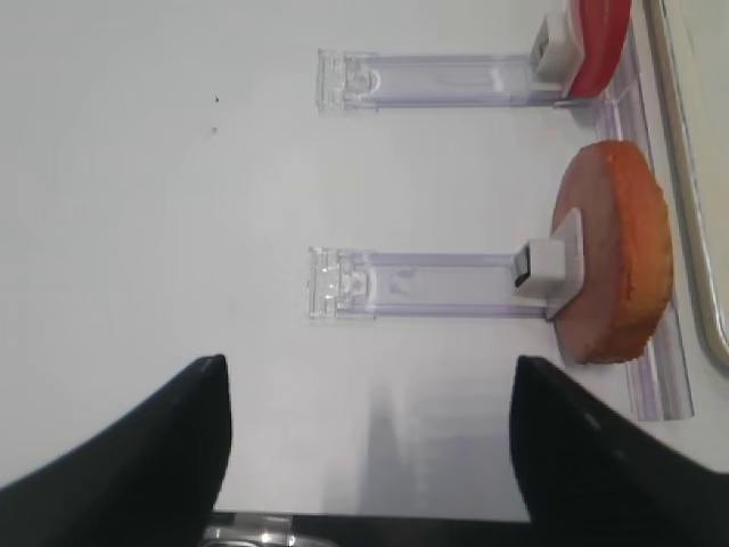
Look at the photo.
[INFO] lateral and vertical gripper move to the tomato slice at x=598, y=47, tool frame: 11.4 cm to the right / 6.1 cm up
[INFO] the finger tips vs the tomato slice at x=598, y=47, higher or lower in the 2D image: lower
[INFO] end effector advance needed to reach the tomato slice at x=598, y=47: 18.7 cm
